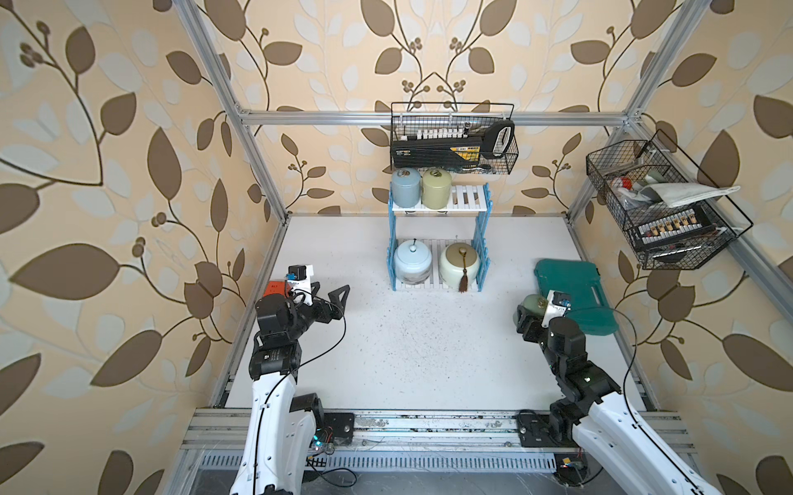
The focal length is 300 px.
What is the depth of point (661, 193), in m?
0.67
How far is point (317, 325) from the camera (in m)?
0.70
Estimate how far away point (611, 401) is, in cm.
55.0
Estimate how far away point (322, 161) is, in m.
1.07
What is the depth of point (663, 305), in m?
0.84
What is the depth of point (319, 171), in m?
1.10
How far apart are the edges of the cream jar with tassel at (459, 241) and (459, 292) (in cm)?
16.2
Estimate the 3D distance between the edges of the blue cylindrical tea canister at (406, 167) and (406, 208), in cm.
12.0
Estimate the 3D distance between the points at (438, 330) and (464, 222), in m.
0.47
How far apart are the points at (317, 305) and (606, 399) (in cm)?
59.7
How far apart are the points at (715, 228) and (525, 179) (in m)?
0.58
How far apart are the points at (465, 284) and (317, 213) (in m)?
0.69
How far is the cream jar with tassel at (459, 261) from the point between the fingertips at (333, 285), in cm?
38.5
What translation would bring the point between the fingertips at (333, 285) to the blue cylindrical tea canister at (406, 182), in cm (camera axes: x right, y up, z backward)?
18.8, 27.3, -2.8
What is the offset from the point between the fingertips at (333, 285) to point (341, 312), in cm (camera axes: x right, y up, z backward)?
3.7, -5.2, 7.7
